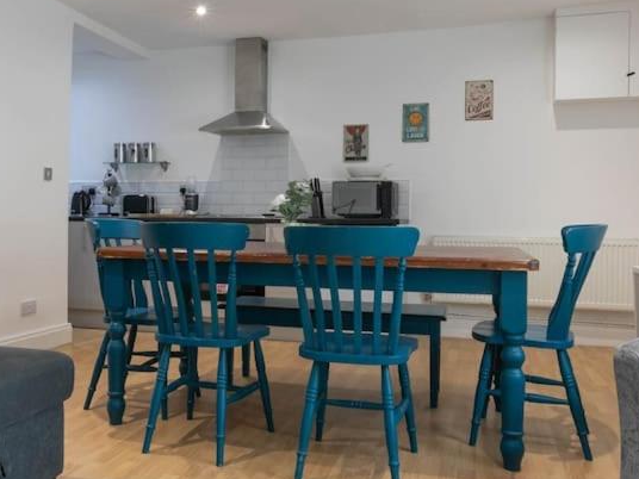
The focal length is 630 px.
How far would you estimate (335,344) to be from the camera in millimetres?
2351

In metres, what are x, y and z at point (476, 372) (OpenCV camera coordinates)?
(0.98, 0.84, 4.08)

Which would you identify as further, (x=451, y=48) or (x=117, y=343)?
(x=451, y=48)

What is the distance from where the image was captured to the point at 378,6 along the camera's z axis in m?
4.75

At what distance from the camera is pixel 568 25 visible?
16.2ft

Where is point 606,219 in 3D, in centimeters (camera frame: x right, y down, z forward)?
(225, -16, 513)

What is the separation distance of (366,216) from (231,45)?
2076 millimetres

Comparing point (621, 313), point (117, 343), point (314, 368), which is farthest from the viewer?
point (621, 313)

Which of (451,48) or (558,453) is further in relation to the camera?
(451,48)

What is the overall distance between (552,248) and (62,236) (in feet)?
12.6

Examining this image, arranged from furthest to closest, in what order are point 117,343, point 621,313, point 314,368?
point 621,313, point 117,343, point 314,368

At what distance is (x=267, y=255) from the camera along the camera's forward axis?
2.62m

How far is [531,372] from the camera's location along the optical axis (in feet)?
13.6

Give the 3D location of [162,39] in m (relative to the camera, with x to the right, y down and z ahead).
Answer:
(-1.43, -1.81, 5.55)

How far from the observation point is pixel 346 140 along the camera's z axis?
219 inches

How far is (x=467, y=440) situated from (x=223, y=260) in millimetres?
1328

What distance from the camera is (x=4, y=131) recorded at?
4.03m

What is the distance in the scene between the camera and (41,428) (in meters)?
2.06

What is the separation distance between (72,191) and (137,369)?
3.58 m

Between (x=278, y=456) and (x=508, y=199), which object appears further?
(x=508, y=199)

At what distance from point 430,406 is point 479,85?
9.96 ft

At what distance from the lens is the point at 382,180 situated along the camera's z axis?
533cm

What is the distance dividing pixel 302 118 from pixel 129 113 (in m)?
1.72
